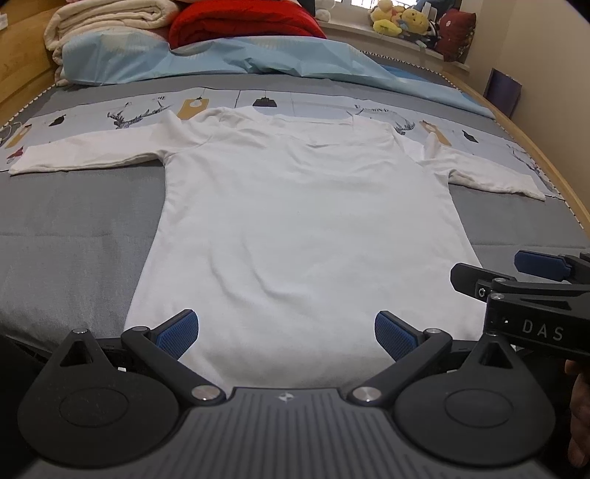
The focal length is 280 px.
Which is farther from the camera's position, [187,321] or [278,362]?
[278,362]

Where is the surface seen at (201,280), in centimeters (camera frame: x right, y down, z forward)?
(-9.2, 3.5, 28.0)

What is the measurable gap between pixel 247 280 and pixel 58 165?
474mm

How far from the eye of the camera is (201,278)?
28.2 centimetres

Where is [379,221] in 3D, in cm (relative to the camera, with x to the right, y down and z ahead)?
(12.7, -3.6, 36.4)

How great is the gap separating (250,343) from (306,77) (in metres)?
0.816

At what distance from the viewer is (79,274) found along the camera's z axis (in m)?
0.266

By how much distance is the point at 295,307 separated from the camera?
0.274 metres

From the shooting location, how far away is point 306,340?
25.2 cm

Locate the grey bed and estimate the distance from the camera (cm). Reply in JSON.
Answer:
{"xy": [73, 221], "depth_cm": 31.6}

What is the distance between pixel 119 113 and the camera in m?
0.531

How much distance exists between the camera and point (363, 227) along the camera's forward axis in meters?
0.355

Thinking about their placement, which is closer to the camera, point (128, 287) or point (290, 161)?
point (128, 287)

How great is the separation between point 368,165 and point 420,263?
0.208 metres

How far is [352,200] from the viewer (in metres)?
0.387

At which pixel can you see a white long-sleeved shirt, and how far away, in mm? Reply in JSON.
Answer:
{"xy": [302, 221], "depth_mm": 351}

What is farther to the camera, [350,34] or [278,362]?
[350,34]

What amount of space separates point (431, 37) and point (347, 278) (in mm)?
1721

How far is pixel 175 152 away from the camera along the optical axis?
408 millimetres
